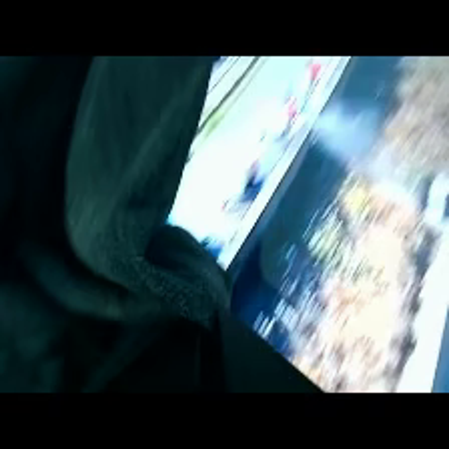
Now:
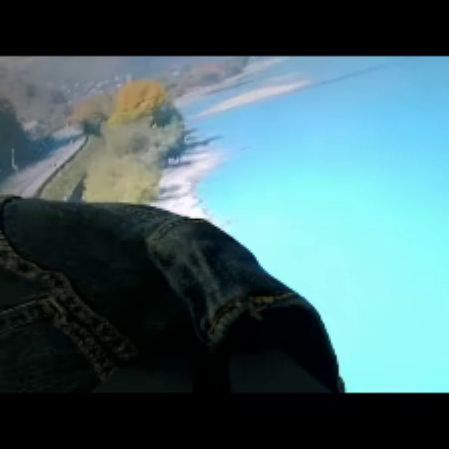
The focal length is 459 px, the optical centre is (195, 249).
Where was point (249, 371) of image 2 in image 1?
on the gripper
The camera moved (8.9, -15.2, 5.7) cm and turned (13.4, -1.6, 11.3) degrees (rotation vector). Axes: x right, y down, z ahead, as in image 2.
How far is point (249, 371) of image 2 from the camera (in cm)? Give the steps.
Same point in image 1: it moves with the camera, so can't triangulate
Depth: about 10.7 cm
